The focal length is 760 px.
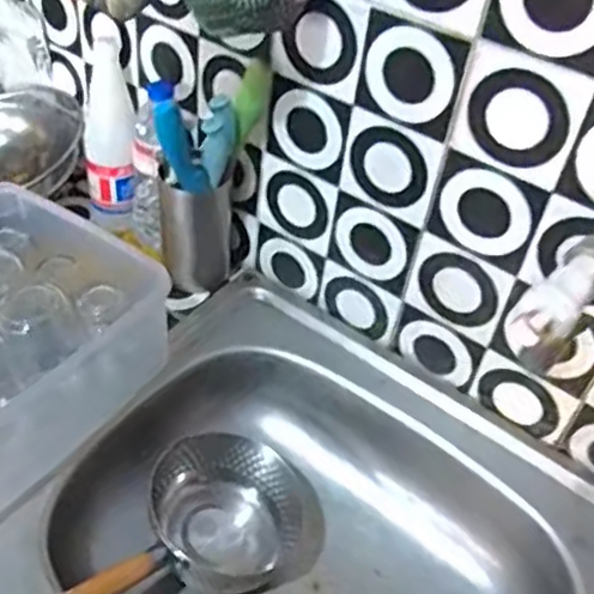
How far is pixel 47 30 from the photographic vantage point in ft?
3.23

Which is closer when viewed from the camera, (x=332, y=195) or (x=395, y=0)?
(x=395, y=0)

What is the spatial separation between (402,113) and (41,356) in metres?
0.44

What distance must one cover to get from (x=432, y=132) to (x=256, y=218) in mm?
281

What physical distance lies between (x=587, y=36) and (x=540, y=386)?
0.36m

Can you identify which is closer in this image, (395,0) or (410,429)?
(395,0)

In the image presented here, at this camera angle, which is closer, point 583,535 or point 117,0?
point 117,0

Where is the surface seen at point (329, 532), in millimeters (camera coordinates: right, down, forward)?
(35, 267, 876)

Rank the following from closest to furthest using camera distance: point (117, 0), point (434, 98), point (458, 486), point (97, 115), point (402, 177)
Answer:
point (117, 0)
point (434, 98)
point (402, 177)
point (458, 486)
point (97, 115)

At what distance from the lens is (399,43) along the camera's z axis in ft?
2.23

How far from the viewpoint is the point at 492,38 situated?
0.63m

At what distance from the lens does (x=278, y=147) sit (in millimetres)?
840

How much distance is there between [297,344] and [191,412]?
0.16 m

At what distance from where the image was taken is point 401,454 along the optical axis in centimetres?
87.8

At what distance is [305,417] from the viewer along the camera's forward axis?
905 millimetres

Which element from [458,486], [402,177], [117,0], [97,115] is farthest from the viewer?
[97,115]

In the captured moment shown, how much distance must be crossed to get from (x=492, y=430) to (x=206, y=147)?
0.44 metres

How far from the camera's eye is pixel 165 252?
3.056 feet

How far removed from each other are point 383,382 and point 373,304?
0.10m

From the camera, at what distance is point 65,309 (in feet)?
2.54

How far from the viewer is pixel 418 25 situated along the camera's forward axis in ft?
2.15

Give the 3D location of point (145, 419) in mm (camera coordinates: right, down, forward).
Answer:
(-174, 140, 856)

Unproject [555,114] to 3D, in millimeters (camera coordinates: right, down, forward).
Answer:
(204, -146, 634)
